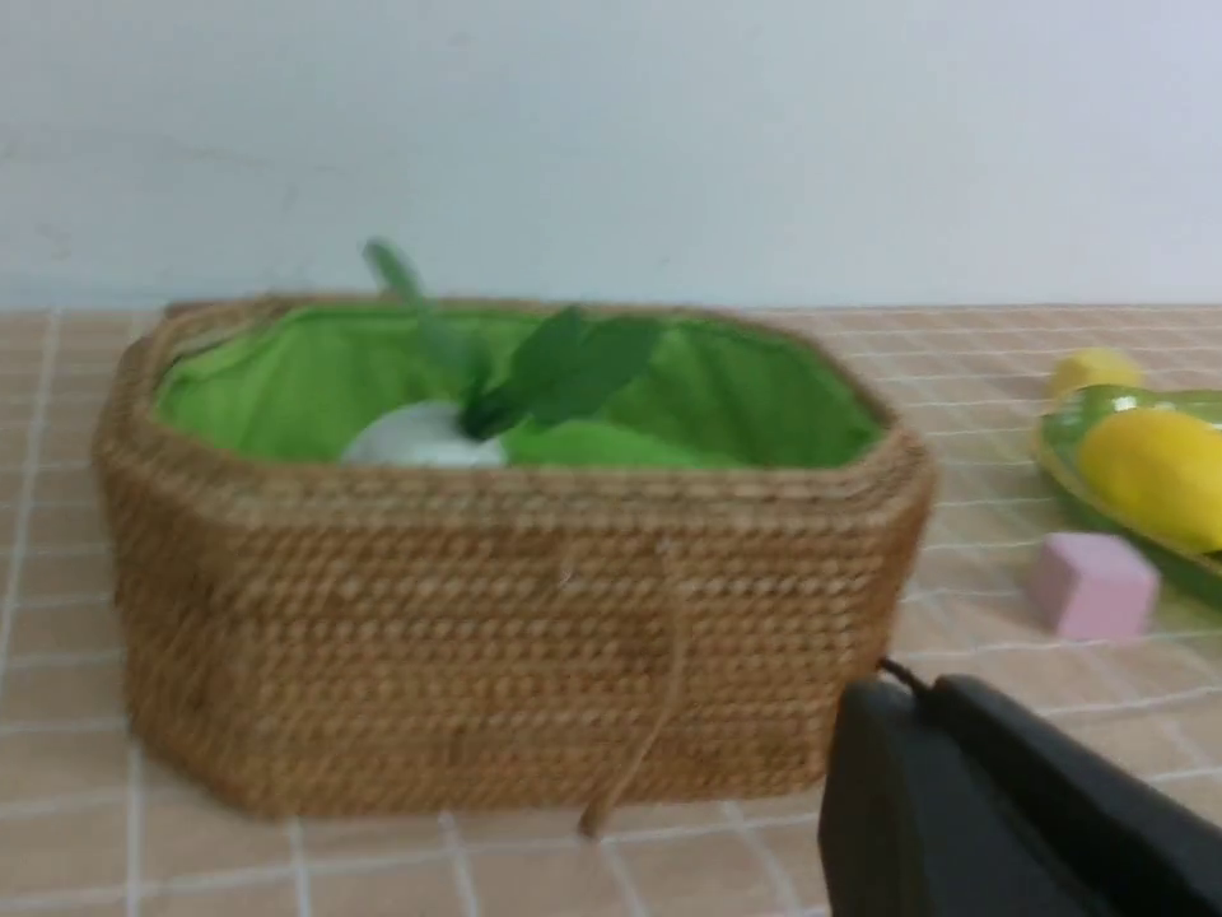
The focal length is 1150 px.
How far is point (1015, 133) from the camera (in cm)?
83.2
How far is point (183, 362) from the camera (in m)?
0.392
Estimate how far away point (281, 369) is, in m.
0.430
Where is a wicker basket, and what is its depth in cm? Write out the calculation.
Location: (517, 638)
Endpoints: (114, 537), (888, 632)
Apparent size = √((888 - 114)² + (632 - 537)²) = 780 px
True size ≈ 24.2 cm
Distance from the camera = focal length · true size / apparent size = 1150 · 24.2 / 780 = 35.7 cm
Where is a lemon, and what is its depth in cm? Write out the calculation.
Location: (1167, 469)
Endpoints: (1149, 535), (1196, 418)
Apparent size = √((1196 - 1149)² + (535 - 418)²) = 126 px
True size ≈ 6.2 cm
Distance from the camera = focal length · true size / apparent size = 1150 · 6.2 / 126 = 56.6 cm
